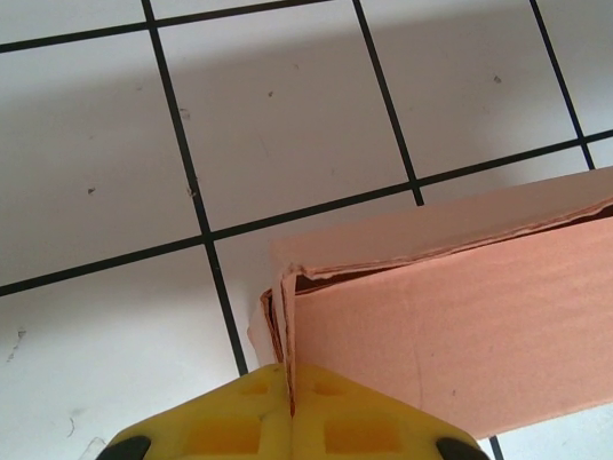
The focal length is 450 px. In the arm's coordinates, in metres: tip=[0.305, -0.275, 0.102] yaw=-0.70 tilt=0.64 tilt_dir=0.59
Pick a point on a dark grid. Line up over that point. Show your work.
Dark grid: pixel (208, 236)
Where the gripper would land: (241, 341)
Gap right in the image: about -0.015 m
Gap up in the image: about 0.044 m
Image right, in the arm's axes = (cos(yaw), sin(yaw)) = (cos(-0.70), sin(-0.70)) = (0.765, -0.644)
Image up, in the arm's axes = (-sin(yaw), cos(yaw)) = (0.644, 0.765)
Move = gap right * image right + gap up * image up = -0.015 * (0.765, -0.644) + 0.044 * (0.644, 0.765) = (0.017, 0.043) m
Goal = tip + move = (0.305, -0.275) + (0.017, 0.043) = (0.322, -0.232) m
Distance to move = sqrt(0.017^2 + 0.043^2) = 0.046 m
Lined up before the move (within 0.02 m)? 0.046 >= 0.02, so no
